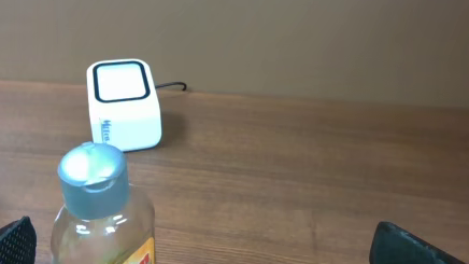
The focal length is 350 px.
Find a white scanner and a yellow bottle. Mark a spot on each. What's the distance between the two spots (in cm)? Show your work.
White scanner: pixel (122, 91), depth ≈ 46.9 cm
Yellow bottle: pixel (102, 236), depth ≈ 16.2 cm
Offset across the image ≈ 10.5 cm
Depth offset = 46.9 − 16.2 = 30.7 cm
Distance = √(offset across the image² + depth offset²) = √(10.5² + 30.7²) = 32.4 cm
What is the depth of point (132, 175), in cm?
41.9
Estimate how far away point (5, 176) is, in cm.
41.1
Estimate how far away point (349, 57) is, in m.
0.568
